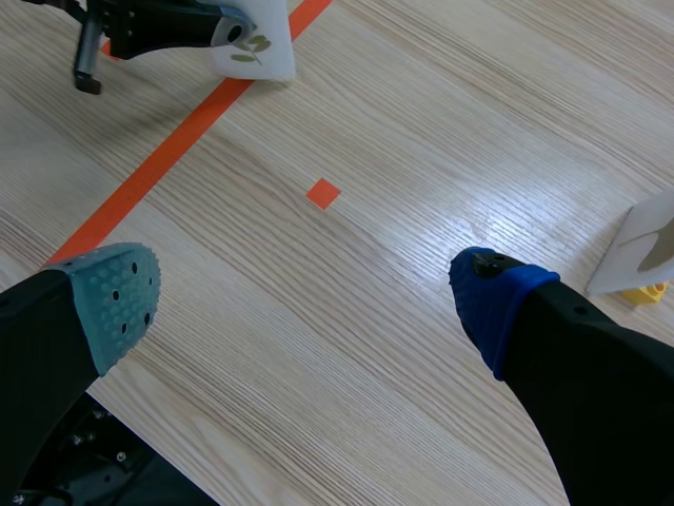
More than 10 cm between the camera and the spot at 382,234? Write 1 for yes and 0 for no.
1
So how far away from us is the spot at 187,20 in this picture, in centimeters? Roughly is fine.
~26 cm.
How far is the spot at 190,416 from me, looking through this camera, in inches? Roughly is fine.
~11 in.
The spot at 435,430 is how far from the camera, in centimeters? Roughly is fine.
~28 cm.
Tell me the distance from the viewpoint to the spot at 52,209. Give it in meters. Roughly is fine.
~0.31 m.
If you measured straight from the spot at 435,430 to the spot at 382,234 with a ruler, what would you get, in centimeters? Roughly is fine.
~15 cm.
